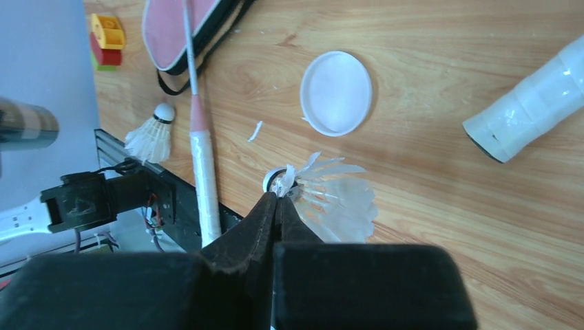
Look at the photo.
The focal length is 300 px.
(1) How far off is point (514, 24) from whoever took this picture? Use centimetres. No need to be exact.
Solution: 16 centimetres
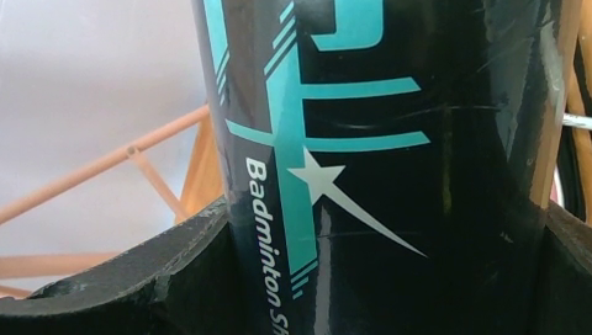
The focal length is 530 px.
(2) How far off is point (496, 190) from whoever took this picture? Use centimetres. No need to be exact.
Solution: 8 centimetres
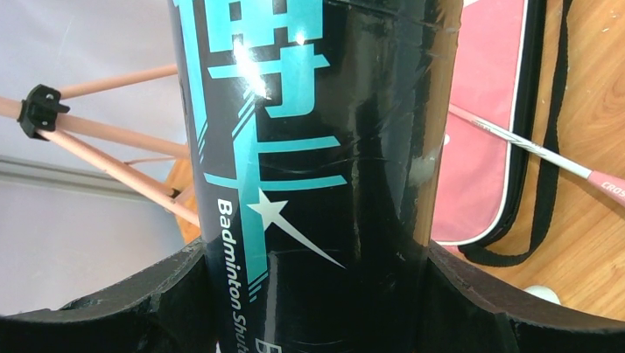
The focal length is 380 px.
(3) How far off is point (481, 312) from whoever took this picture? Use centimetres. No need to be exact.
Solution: 7 centimetres
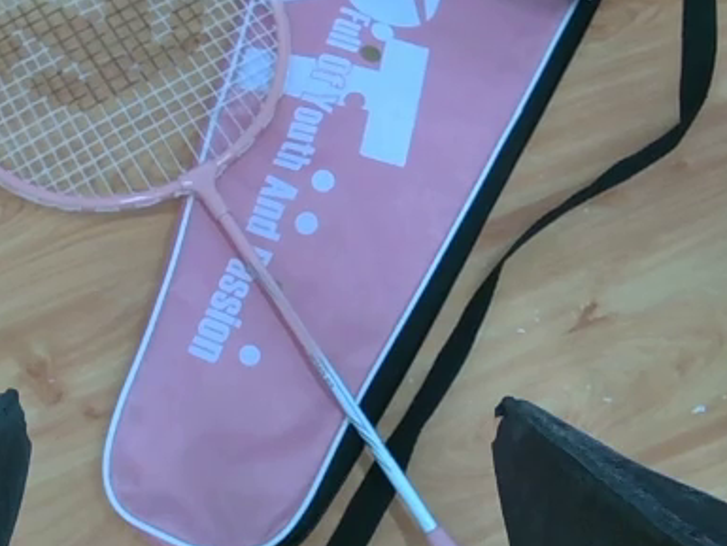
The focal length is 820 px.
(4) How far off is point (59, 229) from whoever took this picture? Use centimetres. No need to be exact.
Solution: 42 centimetres
